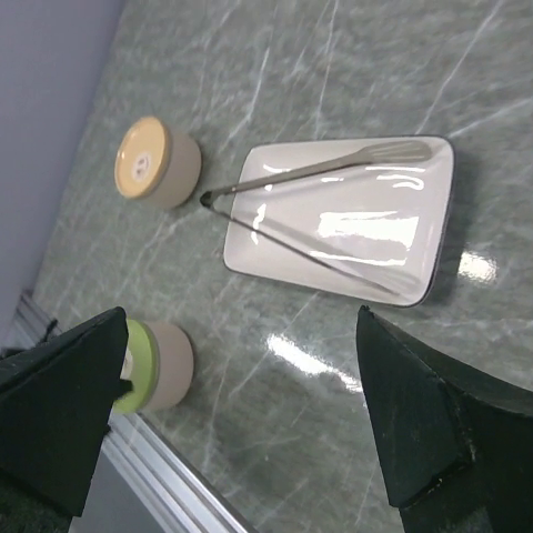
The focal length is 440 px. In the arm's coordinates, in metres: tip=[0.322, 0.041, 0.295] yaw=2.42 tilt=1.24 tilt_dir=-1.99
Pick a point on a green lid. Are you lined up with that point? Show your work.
Green lid: at (141, 343)
Going straight down, the gripper lands at: (474, 352)
Offset right in the picture ~ -0.358 m
Offset up in the picture ~ 0.018 m
Picture right, in the arm's axes = (cos(yaw), sin(yaw)) = (cos(2.42), sin(2.42)) = (-0.751, 0.661)
Picture up, in the arm's axes = (-sin(yaw), cos(yaw)) = (-0.661, -0.751)
Move = offset right * picture right + offset up * picture up = -0.358 * (-0.751, 0.661) + 0.018 * (-0.661, -0.751) = (0.257, -0.250) m
New position = tip + move = (0.322, 0.041) + (0.257, -0.250) = (0.579, -0.209) m
Distance to move = sqrt(0.257**2 + (-0.250)**2) = 0.359 m
Lined up (within 0.02 m)? 0.359 >= 0.02, so no
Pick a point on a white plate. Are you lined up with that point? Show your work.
White plate: at (371, 221)
Going straight down, the gripper lands at: (474, 352)
Offset right in the picture ~ -0.074 m
Offset up in the picture ~ 0.124 m
Picture right, in the arm's axes = (cos(yaw), sin(yaw)) = (cos(2.42), sin(2.42)) = (-0.751, 0.661)
Picture up, in the arm's axes = (-sin(yaw), cos(yaw)) = (-0.661, -0.751)
Move = offset right * picture right + offset up * picture up = -0.074 * (-0.751, 0.661) + 0.124 * (-0.661, -0.751) = (-0.026, -0.142) m
New position = tip + move = (0.322, 0.041) + (-0.026, -0.142) = (0.296, -0.101) m
Distance to move = sqrt((-0.026)**2 + (-0.142)**2) = 0.144 m
Lined up (within 0.02 m)? 0.144 >= 0.02, so no
